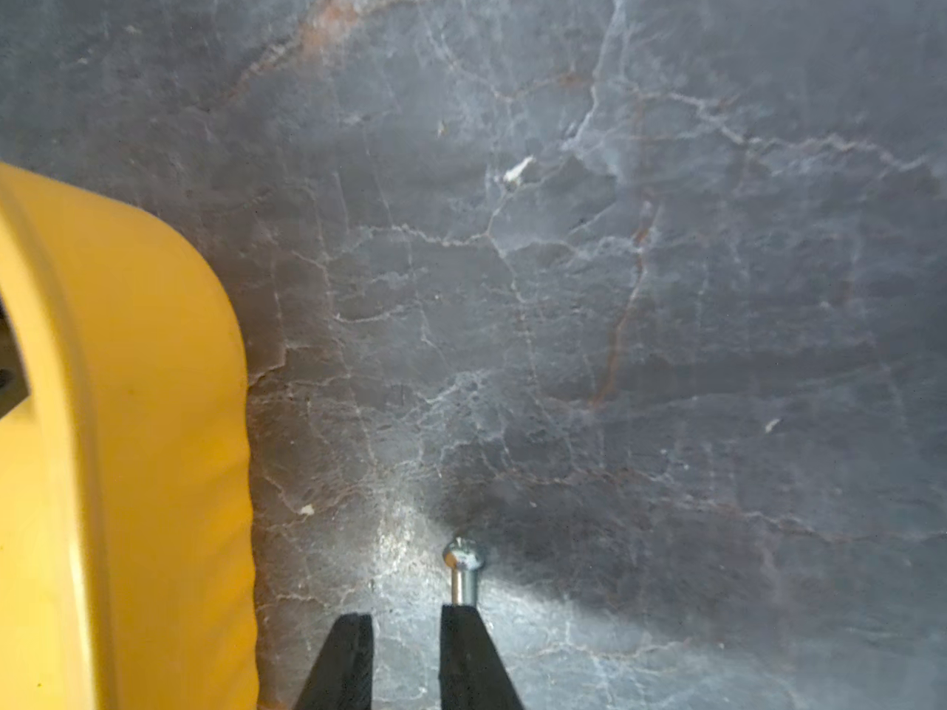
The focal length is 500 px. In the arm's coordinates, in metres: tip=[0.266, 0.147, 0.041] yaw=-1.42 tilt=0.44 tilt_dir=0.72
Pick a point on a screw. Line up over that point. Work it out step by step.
Screw: pixel (464, 557)
Where the gripper would land: (442, 568)
Offset right in the picture ≈ 0.006 m
Offset up in the picture ≈ 0.003 m
Picture right, in the arm's axes = (cos(yaw), sin(yaw)) = (cos(-1.42), sin(-1.42)) = (0.150, -0.989)
Picture up, in the arm's axes = (-sin(yaw), cos(yaw)) = (0.989, 0.150)
Move = offset right * picture right + offset up * picture up = 0.006 * (0.150, -0.989) + 0.003 * (0.989, 0.150) = (0.004, -0.005) m
New position = tip + move = (0.266, 0.147) + (0.004, -0.005) = (0.270, 0.142) m
Distance to move = sqrt(0.004^2 + (-0.005)^2) = 0.006 m
Already lined up (within 0.02 m)? 0.006 < 0.02, so yes
